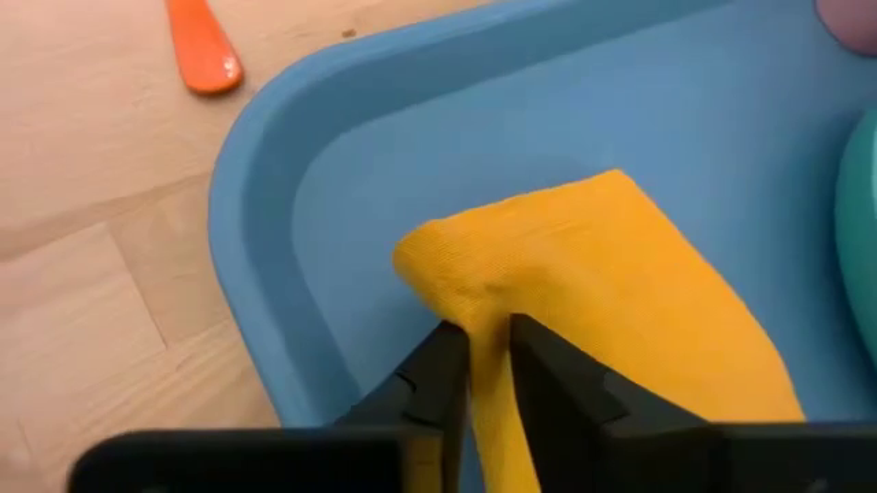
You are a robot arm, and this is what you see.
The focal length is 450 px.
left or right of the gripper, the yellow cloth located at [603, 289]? right
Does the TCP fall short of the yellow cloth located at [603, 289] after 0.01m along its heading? yes
